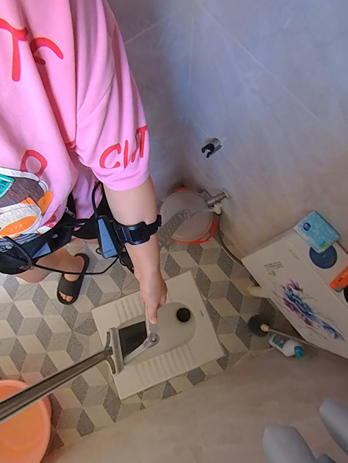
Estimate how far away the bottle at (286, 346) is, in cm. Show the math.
Edges: (268, 339), (303, 354)
Real size ≈ 15.5 cm
Apparent size = √((303 − 268)² + (354 − 339)²) = 38 px
Focal length ≈ 240 px
Distance = focal length × real size / apparent size = 240 × 15.5 / 38 = 97.9 cm
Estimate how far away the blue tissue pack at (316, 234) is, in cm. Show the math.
Edges: (304, 217), (331, 246)
Real size ≈ 8.4 cm
Apparent size = √((331 − 304)² + (246 − 217)²) = 40 px
Distance = focal length × real size / apparent size = 240 × 8.4 / 40 = 50.4 cm
